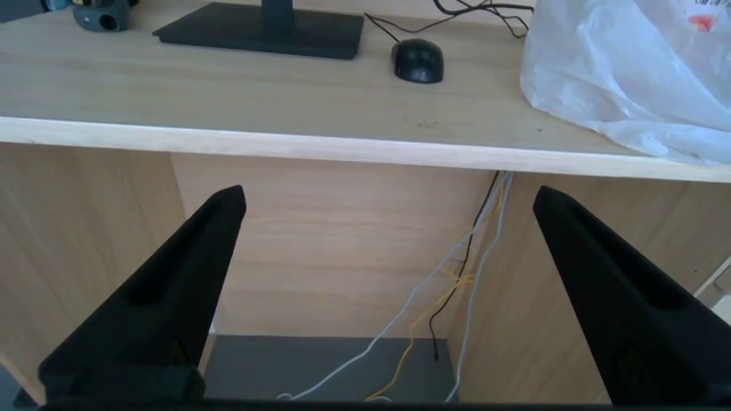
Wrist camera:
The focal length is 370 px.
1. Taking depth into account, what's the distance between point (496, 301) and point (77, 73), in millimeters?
Around 816 millimeters.
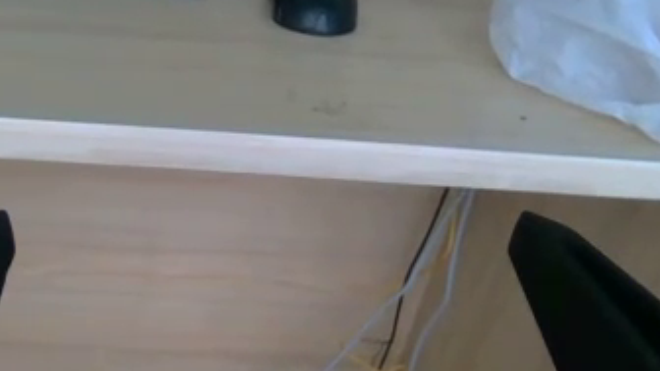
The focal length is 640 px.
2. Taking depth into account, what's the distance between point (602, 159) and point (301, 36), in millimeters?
Around 162 millimeters.
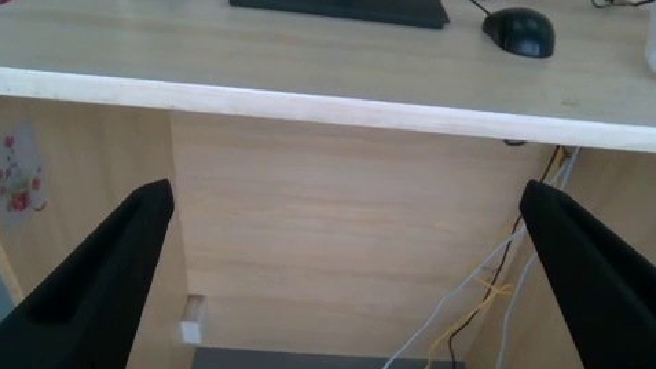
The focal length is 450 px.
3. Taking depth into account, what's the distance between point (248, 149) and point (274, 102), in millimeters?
Around 510 millimeters.
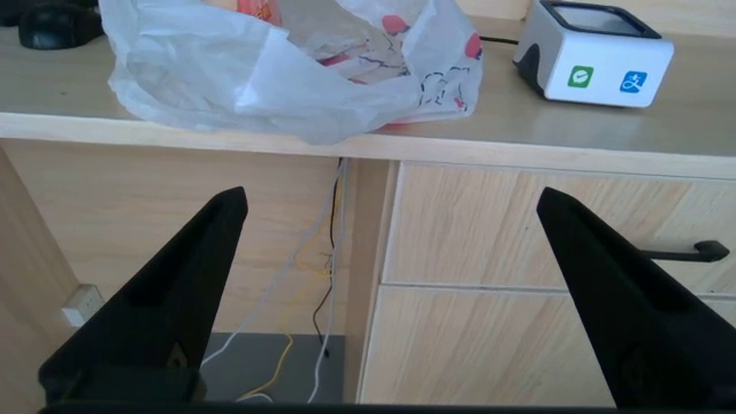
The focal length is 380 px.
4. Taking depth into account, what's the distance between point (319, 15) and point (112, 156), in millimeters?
Around 596 millimeters.
